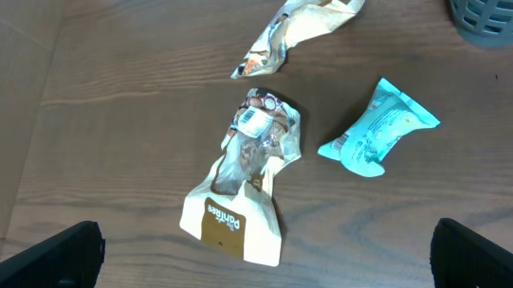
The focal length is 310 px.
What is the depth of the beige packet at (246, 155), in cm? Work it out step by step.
True span ≈ 22.3 cm
Opposite edges: (227, 253), (260, 89)
Span in the image = sqrt((260 - 227)^2 + (253 - 89)^2) = 167 px
Distance = focal length * true span / span in the image = 310 * 22.3 / 167 = 41.4 cm
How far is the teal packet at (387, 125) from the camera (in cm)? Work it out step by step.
True span ≈ 11.4 cm
Opposite edges: (349, 169), (411, 99)
Span in the image = sqrt((411 - 349)^2 + (169 - 99)^2) = 94 px
Distance = focal length * true span / span in the image = 310 * 11.4 / 94 = 37.6 cm
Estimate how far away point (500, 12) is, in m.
0.313
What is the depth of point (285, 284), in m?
0.373
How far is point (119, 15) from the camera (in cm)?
62.8
